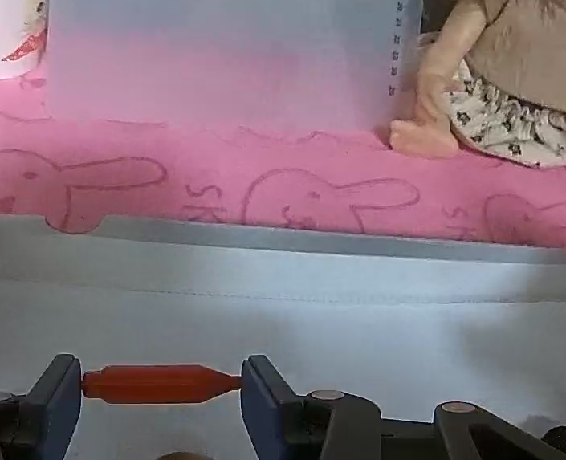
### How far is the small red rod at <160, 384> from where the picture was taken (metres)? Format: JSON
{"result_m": 0.137}

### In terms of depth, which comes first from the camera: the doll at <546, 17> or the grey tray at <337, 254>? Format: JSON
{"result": "grey tray"}

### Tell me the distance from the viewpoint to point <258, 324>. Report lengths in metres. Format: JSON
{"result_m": 0.229}

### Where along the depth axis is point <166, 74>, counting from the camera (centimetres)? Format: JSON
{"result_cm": 32.1}

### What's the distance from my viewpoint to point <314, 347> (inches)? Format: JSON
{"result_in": 9.0}

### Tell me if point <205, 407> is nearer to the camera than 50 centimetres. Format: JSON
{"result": true}

